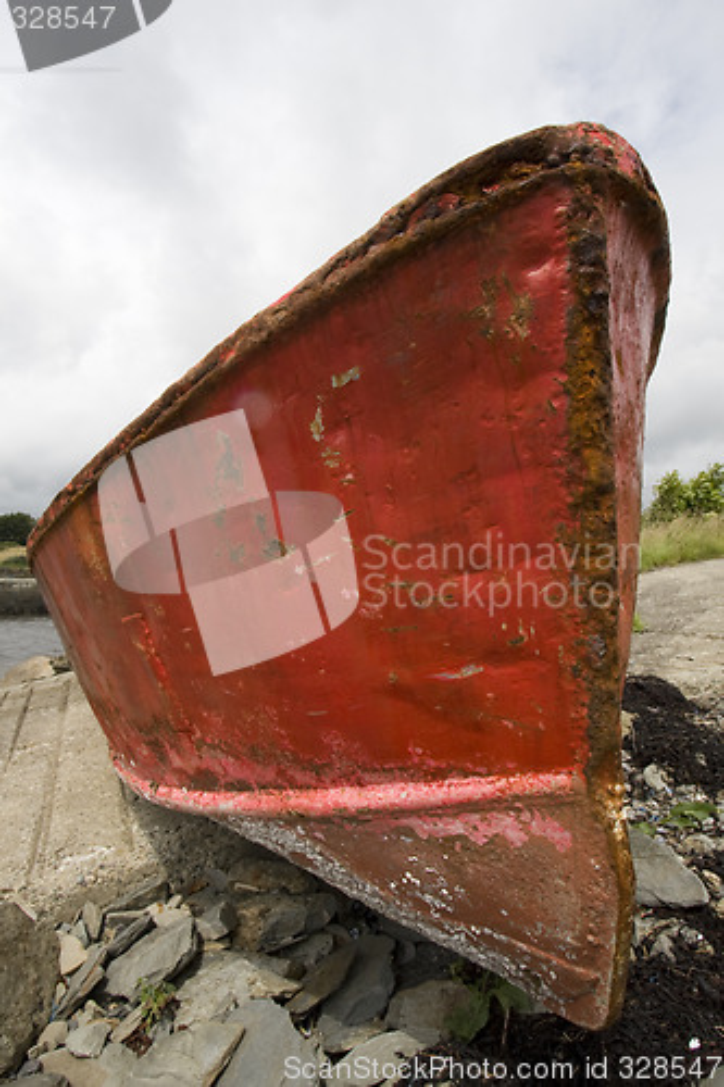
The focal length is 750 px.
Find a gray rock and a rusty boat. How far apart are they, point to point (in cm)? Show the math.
Gray rock: at (227, 988), depth ≈ 151.2 cm
Rusty boat: at (403, 561), depth ≈ 118.1 cm
Offset across the image ≈ 93.4 cm
Depth offset = 151.2 − 118.1 = 33.1 cm
Total distance = √(offset across the image² + depth offset²) = √(93.4² + 33.1²) = 99.1 cm
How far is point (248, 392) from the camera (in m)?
1.251
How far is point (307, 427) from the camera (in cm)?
120.6
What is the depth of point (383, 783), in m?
1.287
